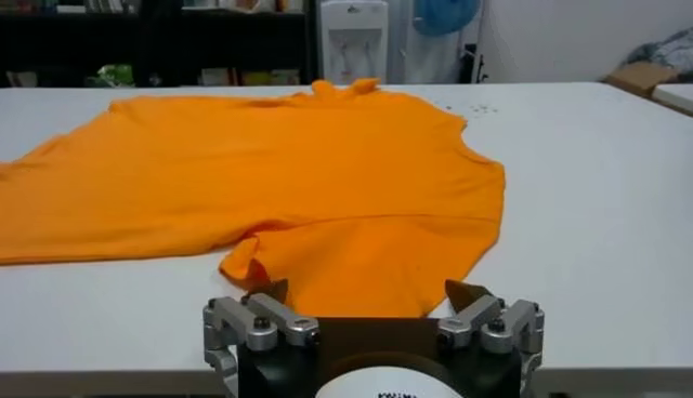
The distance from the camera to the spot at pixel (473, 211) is 31.1 cm.
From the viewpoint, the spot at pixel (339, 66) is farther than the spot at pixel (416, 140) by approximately 121.5 cm.
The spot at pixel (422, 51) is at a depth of 197.1 cm.
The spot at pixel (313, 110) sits 54.6 cm from the camera.
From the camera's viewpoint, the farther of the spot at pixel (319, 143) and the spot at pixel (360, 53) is the spot at pixel (360, 53).
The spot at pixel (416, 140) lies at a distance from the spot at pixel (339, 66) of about 134.2 cm.
